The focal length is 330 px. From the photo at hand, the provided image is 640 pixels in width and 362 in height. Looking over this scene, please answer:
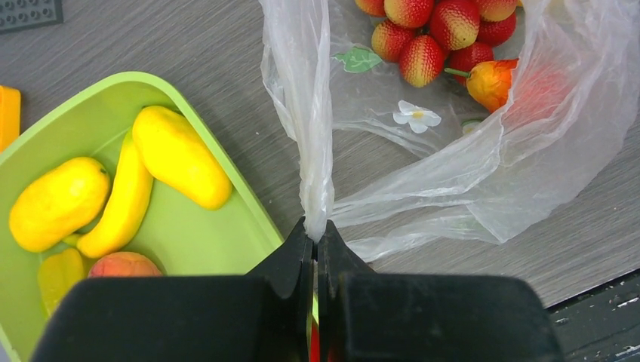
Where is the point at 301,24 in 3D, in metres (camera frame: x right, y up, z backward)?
(-0.008, 0.067, -0.138)

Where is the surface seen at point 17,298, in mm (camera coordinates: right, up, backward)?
(-302, -116, -323)

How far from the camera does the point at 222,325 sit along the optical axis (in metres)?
0.031

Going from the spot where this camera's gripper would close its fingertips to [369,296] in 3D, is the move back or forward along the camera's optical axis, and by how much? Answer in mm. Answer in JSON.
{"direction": "back", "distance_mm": 117}

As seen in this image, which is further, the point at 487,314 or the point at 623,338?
the point at 623,338

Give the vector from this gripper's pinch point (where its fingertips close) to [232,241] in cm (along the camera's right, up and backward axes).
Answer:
(-9.0, -4.6, -19.8)

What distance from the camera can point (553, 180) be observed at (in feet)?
0.740

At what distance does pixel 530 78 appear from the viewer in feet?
0.720

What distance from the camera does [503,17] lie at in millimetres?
262

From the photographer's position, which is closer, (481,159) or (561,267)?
(481,159)

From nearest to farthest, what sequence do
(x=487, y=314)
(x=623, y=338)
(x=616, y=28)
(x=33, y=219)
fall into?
1. (x=487, y=314)
2. (x=616, y=28)
3. (x=623, y=338)
4. (x=33, y=219)

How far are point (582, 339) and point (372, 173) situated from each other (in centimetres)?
25.0

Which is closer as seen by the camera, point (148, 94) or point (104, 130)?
point (148, 94)

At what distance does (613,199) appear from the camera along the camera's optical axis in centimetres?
29.6

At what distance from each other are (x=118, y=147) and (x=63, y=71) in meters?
0.120

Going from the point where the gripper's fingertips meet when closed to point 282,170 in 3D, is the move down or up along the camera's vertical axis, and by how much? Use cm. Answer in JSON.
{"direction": "up", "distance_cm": 3.0}

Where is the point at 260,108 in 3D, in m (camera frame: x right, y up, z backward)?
(-0.062, 0.077, -0.342)

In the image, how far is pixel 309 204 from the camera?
124 mm

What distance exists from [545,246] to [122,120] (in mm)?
436

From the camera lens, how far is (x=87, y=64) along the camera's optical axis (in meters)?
0.369

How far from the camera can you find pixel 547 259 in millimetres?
306

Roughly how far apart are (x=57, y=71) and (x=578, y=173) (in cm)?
52.2

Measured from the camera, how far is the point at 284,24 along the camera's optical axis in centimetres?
13.7

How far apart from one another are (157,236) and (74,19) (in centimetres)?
26.7

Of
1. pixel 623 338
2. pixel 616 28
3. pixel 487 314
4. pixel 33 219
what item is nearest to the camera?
pixel 487 314

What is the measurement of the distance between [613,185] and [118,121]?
0.482 m

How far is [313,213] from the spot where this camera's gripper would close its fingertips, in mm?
27
